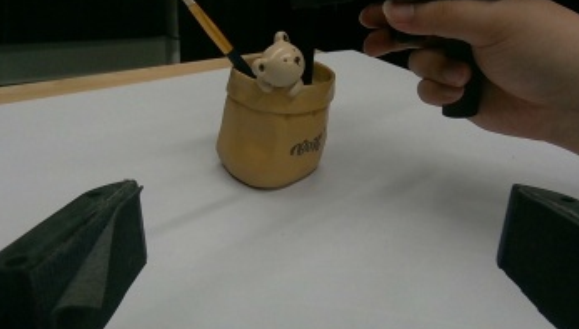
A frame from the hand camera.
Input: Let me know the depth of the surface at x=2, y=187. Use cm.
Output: The camera is 22.8 centimeters from the surface at x=2, y=187.
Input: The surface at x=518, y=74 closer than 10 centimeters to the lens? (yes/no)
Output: No
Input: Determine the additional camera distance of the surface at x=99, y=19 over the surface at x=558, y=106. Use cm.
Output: Approximately 128.0 centimeters.
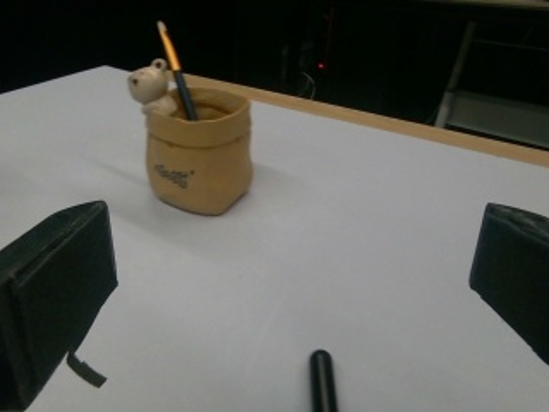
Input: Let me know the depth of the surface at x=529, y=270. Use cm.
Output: The camera is 7.7 centimeters from the surface at x=529, y=270.
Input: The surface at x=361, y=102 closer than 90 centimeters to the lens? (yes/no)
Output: No
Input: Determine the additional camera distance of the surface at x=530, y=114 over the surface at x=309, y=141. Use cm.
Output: Approximately 102.3 centimeters.
